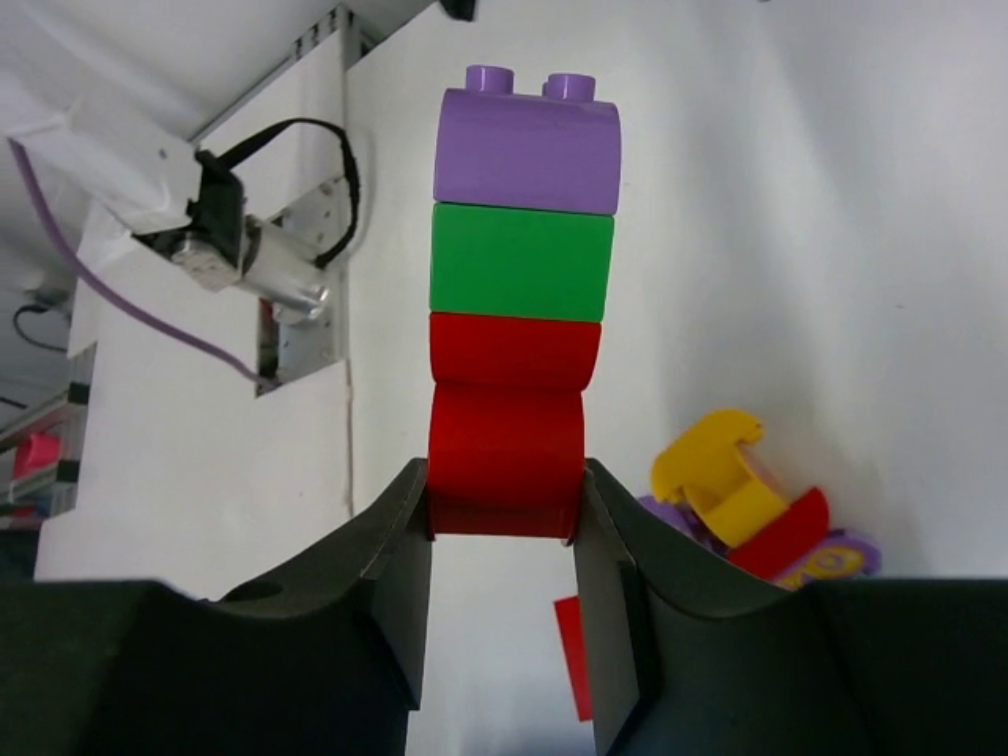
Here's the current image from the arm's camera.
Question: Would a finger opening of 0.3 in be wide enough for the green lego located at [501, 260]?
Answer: No

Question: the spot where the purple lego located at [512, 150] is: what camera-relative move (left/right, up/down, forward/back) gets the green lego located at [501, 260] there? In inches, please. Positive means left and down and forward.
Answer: -0.1, -0.7, -0.2

